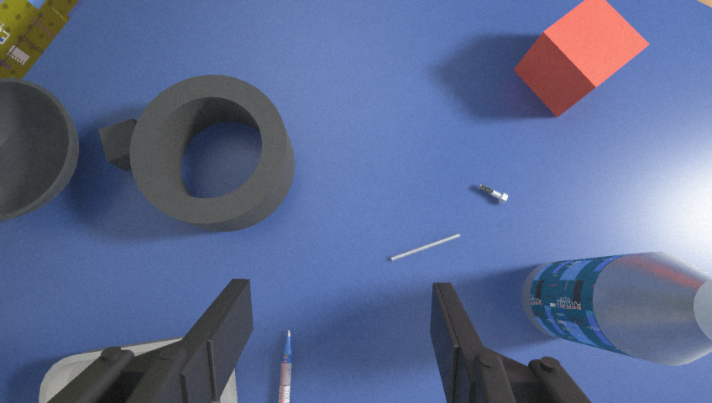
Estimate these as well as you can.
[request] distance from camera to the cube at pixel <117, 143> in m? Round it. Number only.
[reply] 0.32
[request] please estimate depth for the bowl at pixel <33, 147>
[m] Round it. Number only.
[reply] 0.34
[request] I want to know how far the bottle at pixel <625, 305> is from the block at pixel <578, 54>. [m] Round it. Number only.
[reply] 0.19
